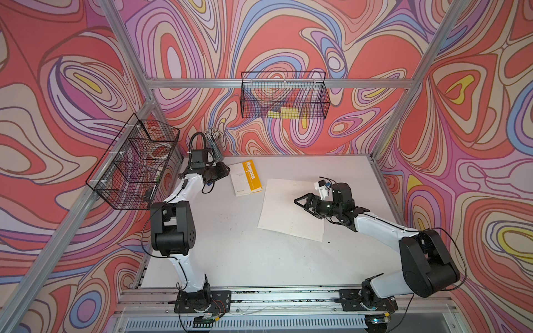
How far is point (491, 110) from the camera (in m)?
0.608
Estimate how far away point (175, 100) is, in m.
0.984
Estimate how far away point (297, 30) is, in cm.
78.7
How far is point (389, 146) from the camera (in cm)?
112.9
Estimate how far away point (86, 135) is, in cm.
62.2
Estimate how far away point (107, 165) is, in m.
0.678
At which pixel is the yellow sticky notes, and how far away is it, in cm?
(284, 113), 83.7 cm
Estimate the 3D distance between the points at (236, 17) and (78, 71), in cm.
54.3
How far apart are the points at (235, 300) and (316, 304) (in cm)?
29.7
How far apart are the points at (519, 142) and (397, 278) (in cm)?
48.7
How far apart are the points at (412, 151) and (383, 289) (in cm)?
64.4
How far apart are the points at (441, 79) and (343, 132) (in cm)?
45.5
